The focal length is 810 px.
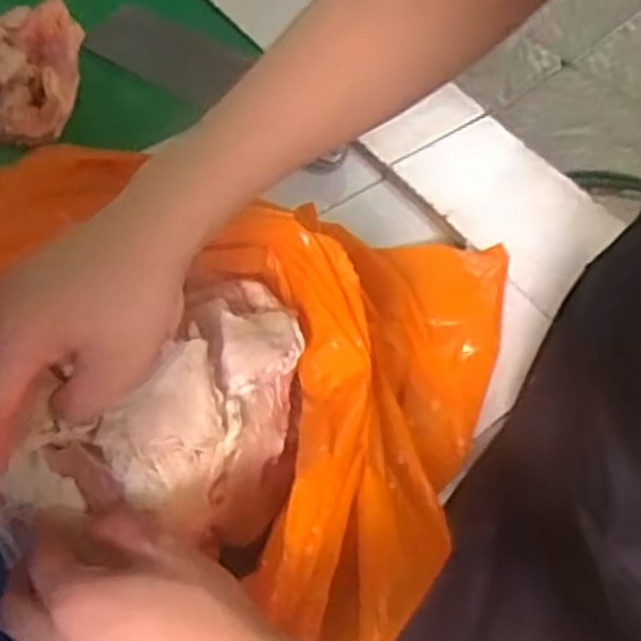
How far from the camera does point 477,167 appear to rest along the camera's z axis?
2.406ft

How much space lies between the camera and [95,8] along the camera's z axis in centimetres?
83.2

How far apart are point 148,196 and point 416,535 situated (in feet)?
0.83

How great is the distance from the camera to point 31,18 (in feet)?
2.42

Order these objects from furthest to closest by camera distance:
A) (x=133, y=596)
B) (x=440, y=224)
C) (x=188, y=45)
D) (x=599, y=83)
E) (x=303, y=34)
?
(x=599, y=83) → (x=188, y=45) → (x=440, y=224) → (x=303, y=34) → (x=133, y=596)

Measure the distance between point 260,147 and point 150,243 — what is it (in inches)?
2.66

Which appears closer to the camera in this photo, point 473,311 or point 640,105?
point 473,311

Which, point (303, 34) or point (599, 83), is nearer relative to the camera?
point (303, 34)

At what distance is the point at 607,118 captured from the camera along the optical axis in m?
2.01

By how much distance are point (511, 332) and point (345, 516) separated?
270 mm

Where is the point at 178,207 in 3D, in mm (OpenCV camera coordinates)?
(-67, -53, 367)

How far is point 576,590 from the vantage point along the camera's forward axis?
54.6 centimetres

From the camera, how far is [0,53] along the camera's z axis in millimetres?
694

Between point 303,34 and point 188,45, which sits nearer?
point 303,34

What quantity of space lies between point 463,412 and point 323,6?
1.027 ft

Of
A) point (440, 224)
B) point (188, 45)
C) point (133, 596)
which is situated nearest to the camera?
point (133, 596)

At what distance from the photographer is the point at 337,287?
49.5 centimetres

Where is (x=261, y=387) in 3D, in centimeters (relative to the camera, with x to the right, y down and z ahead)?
(-3.5, 3.7, 45.0)

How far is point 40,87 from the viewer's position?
2.356 feet

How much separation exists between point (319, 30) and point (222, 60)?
46.1 centimetres

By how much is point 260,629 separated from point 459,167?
49.8 centimetres

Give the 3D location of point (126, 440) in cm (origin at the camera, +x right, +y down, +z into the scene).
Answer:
(-10.3, 6.2, 41.7)

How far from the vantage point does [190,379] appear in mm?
424
